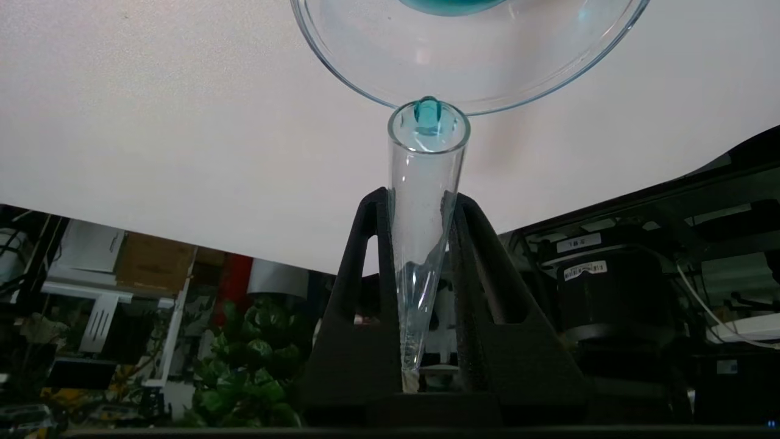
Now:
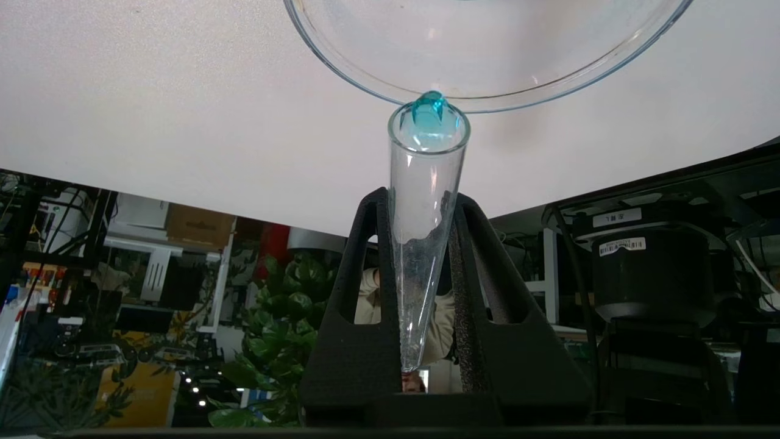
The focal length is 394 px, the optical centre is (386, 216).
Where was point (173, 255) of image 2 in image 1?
[121, 301]
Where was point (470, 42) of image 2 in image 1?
[450, 55]
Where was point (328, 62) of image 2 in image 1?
[323, 58]
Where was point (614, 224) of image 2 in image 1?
[577, 249]
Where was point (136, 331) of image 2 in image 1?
[71, 388]
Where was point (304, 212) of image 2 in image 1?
[273, 242]
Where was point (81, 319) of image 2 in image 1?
[6, 376]
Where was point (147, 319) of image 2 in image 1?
[85, 375]
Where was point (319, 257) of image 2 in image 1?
[280, 302]
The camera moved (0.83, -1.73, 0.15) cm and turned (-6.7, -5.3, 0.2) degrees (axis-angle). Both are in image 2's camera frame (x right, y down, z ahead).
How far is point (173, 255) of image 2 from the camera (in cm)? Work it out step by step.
In image 1: (121, 301)
Lens distortion: small
Corrected for the turn = (121, 301) rotated by (6.7, 5.3, -0.2) degrees = (175, 251)
Parallax in y = 251 - 255 = -4 px, too small to triangulate
Depth ≈ 264.0 cm
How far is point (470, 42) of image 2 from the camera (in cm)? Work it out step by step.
In image 1: (450, 55)
Lens distortion: small
Corrected for the turn = (450, 55) rotated by (6.7, 5.3, -0.2) degrees = (492, -6)
Parallax in y = -6 - 42 = -48 px
Pixels from centre = -6 - 216 = -222 px
Depth = (focal length * move down - pixels from centre * move ahead) / parallax = (394 * (-1.73) - (-222) * 0.15) / (-48) = (-681.62 - (-33.3)) / (-48) = -648.32 / (-48) = 13.5 cm
